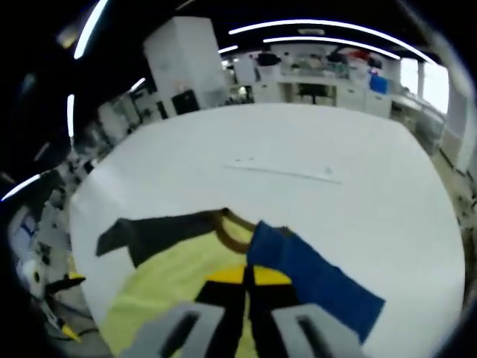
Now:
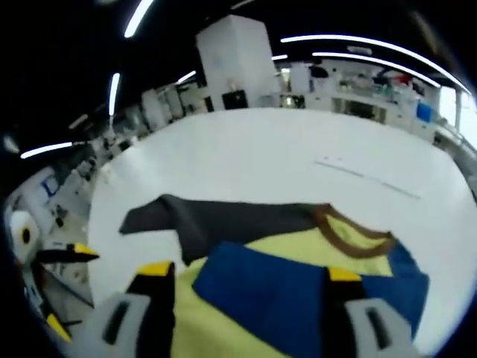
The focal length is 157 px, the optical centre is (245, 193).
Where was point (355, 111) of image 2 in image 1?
[308, 91]
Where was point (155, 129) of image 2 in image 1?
[114, 143]
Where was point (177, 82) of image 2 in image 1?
[130, 90]
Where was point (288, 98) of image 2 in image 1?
[242, 88]
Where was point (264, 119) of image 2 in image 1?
[200, 124]
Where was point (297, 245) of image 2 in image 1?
[198, 246]
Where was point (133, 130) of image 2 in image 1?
[94, 148]
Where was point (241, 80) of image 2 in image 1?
[188, 80]
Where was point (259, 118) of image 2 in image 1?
[197, 124]
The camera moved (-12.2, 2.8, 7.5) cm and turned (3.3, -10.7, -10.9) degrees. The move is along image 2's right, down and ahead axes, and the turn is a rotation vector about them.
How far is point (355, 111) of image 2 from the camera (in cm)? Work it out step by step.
Same point in image 1: (308, 91)
Lens distortion: too large to triangulate
Depth by eye ≈ 209.1 cm
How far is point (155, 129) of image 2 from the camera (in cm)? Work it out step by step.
Same point in image 1: (114, 143)
Lens distortion: too large to triangulate
Depth by eye ≈ 450.8 cm
